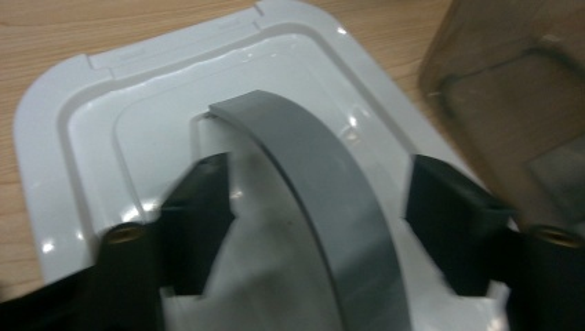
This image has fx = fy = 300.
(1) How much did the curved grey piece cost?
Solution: I can't tell its price from the photo.
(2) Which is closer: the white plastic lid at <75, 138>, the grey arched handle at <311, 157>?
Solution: the grey arched handle
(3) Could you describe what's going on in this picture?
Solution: A curved grey strip rests on a white plastic lid or tray with rounded corners, which sits on a light wood-grain surface. Two dark gripper fingers reach in from the lower left and lower right, on either side of the strip. Part of a see-through brownish container is visible at the upper right, and the image is a bit blurry.
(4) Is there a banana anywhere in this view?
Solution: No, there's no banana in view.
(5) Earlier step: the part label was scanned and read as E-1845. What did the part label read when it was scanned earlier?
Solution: The part label read E-1845.
